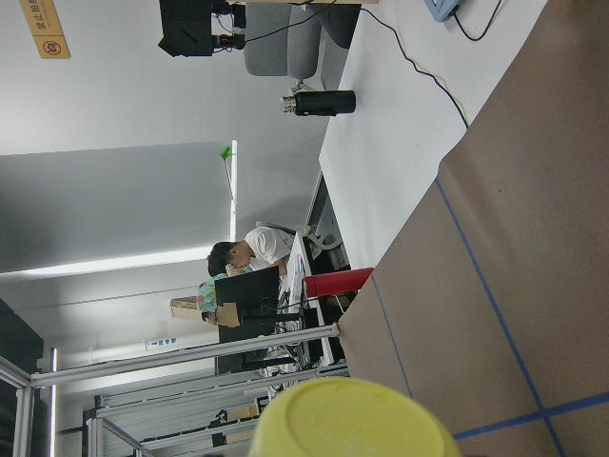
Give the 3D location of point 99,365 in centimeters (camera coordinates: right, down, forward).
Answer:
(-58.7, 39.3, 125.0)

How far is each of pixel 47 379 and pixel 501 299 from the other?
3.901 feet

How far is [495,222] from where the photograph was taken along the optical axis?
0.64 m

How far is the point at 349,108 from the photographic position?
135.3 cm

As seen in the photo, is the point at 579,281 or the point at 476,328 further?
the point at 476,328

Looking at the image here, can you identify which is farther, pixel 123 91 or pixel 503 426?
pixel 123 91

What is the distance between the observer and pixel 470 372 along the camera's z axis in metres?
0.75

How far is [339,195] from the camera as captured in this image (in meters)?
1.59

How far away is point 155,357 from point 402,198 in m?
0.84

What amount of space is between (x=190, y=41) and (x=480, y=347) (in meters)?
0.97

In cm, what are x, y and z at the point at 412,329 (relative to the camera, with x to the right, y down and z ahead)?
(22.7, 21.8, 93.4)

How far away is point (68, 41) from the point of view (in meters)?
2.38

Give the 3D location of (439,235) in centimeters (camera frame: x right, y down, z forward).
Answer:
(24.0, 1.5, 79.1)

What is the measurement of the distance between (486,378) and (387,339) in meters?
0.38

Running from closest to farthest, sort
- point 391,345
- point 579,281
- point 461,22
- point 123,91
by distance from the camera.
point 579,281 < point 461,22 < point 391,345 < point 123,91

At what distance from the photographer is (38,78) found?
2.51 meters

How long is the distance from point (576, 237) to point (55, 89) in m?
2.87

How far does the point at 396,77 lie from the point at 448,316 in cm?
61.2

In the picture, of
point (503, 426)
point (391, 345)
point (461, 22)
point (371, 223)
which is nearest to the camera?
point (503, 426)

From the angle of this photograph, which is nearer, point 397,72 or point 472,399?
point 472,399

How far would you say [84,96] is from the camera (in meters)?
2.68

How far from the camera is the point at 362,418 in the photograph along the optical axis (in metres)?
0.17

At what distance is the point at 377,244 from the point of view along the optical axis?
4.286ft
